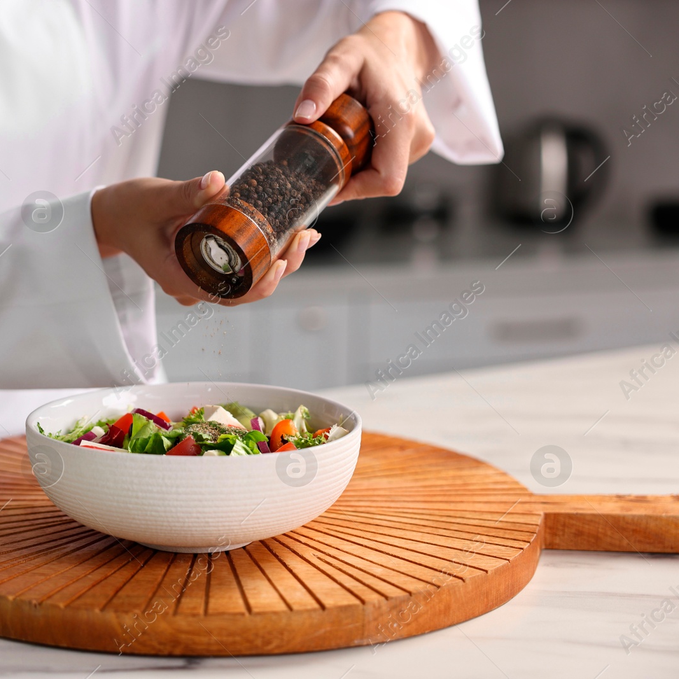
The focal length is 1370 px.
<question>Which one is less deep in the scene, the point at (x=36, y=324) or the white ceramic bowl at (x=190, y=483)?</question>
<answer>The white ceramic bowl at (x=190, y=483)</answer>
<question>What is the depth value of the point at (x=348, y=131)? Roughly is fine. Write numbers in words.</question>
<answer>Ninety centimetres</answer>
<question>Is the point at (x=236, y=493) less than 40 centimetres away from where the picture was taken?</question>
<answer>No</answer>
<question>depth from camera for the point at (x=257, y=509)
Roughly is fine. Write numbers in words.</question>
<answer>Seventy-four centimetres</answer>
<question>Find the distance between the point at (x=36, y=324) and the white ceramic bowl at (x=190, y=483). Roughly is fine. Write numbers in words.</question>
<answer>Twenty-five centimetres</answer>
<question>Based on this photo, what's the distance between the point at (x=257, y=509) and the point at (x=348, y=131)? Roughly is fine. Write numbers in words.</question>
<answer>Twenty-eight centimetres</answer>
